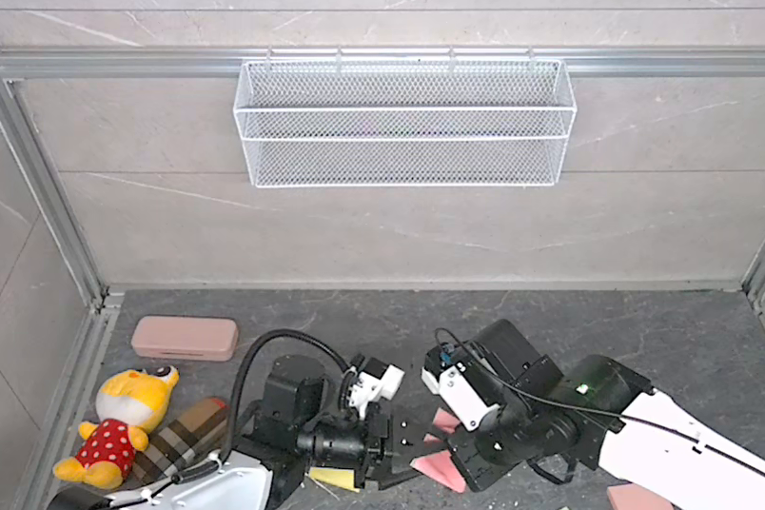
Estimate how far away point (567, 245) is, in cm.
120.7
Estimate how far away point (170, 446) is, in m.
0.989
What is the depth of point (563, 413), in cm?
54.3
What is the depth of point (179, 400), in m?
1.079
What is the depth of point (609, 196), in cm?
113.3
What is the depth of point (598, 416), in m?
0.532
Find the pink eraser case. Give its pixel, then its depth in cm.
(209, 339), 112.6 cm
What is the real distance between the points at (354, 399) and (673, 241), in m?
0.696
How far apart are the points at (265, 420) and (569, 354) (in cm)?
59.9
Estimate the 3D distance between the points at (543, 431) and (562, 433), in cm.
2.0
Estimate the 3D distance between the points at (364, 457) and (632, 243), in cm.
70.0
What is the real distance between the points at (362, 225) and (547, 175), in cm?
33.5
